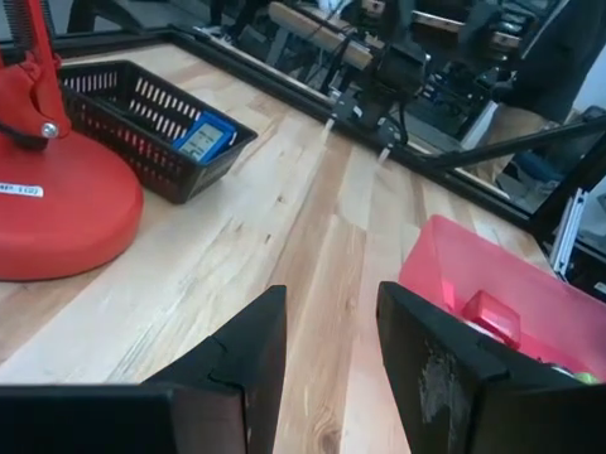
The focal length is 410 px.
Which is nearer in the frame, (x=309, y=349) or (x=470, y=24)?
(x=309, y=349)

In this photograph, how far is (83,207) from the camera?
10.10 inches

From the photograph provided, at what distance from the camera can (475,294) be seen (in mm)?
404

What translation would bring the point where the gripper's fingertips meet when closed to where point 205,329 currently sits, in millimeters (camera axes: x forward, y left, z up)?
(149, 71, -45)

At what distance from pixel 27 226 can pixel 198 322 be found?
4.43 inches

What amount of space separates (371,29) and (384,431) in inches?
16.64

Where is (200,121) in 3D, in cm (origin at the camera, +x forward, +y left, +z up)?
(38.2, 9.6, 9.8)

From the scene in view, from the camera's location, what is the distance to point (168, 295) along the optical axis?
266 millimetres

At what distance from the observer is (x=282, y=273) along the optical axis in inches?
13.33

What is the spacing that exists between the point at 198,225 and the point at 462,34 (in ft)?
1.08

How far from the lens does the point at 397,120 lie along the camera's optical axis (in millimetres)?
723

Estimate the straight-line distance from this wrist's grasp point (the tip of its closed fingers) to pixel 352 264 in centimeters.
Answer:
29.1

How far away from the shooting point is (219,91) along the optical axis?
0.62m

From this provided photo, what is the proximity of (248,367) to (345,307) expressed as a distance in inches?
11.24

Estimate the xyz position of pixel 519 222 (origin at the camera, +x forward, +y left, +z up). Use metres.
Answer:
(0.742, -0.392, 0.008)

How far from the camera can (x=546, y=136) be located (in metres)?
0.66

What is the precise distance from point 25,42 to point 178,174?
0.13 metres

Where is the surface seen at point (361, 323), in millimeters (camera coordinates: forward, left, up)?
(333, -48, -79)

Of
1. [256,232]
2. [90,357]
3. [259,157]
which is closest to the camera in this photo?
[90,357]

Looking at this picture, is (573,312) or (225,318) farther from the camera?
(573,312)

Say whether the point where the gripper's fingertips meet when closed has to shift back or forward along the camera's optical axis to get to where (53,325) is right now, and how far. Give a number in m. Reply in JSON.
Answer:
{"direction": "forward", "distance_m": 0.106}

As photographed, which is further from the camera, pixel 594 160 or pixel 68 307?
pixel 594 160

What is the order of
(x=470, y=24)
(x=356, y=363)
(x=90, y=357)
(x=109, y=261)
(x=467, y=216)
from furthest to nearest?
(x=467, y=216) > (x=470, y=24) > (x=356, y=363) > (x=109, y=261) > (x=90, y=357)

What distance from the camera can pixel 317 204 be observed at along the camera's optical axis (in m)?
0.46

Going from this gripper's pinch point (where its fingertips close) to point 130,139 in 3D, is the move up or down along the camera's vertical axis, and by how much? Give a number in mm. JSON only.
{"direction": "up", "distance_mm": 88}

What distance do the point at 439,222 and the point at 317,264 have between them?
0.13m

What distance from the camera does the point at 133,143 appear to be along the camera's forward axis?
1.039ft
